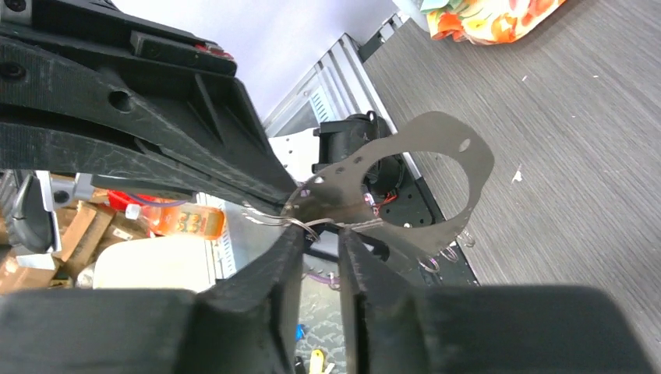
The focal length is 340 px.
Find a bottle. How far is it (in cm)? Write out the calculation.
Pixel: (189, 218)
Edges: (173, 235), (175, 207)
Size in the image = √((175 - 173)² + (235 - 207)²) = 28 px
Actual size ≈ 5.9 cm
Distance from the camera = focal length × actual size / size in the image = 340 × 5.9 / 28 = 71.6 cm
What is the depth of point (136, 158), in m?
0.142
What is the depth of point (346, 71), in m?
0.623
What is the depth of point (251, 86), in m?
0.686
